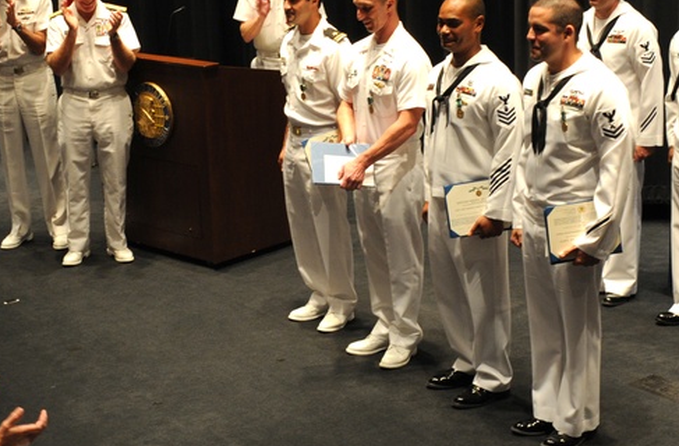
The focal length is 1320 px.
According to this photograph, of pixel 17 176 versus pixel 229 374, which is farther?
pixel 17 176

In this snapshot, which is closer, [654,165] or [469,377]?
[469,377]

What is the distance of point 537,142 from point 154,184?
128 inches

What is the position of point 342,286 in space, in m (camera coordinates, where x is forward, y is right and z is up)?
(6.37, 0.01, -0.31)

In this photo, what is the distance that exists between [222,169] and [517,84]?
258cm

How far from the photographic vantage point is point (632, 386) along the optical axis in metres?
5.56

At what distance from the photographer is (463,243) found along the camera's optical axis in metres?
5.41

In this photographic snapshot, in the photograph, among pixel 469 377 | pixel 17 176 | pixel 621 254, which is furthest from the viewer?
pixel 17 176

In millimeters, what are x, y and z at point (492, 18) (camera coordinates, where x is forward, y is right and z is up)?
(8859, 1014, 1348)

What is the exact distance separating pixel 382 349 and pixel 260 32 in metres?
2.88

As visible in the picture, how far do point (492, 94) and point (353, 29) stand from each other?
491 cm

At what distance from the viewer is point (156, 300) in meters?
6.90

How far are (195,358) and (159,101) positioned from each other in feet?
6.07

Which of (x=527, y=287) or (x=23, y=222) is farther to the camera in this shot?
(x=23, y=222)

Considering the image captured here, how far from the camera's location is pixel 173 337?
6.33 m

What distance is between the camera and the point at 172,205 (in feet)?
24.6

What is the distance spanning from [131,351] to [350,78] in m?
1.64

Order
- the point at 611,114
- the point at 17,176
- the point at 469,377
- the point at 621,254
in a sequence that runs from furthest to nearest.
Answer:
the point at 17,176 > the point at 621,254 > the point at 469,377 > the point at 611,114

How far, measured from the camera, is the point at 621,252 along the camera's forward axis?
6.68 m

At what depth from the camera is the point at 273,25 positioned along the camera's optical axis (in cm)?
830

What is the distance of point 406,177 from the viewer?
19.1ft

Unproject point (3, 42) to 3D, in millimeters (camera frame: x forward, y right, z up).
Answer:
(7735, -1949, 1045)

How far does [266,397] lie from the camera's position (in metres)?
5.58
